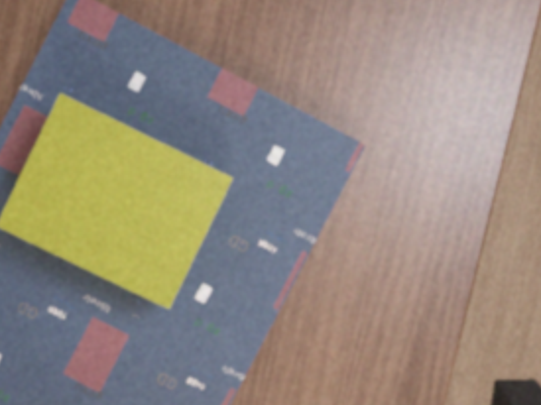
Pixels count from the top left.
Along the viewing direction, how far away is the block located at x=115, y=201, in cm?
About 25.8cm.

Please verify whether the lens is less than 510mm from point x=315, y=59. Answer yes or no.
Yes.

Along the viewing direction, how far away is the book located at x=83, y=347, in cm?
About 28.3cm.

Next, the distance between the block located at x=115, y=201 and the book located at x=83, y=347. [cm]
About 6.6cm.

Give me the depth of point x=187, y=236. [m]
About 0.261m.

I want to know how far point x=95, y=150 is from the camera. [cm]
About 25.8cm.

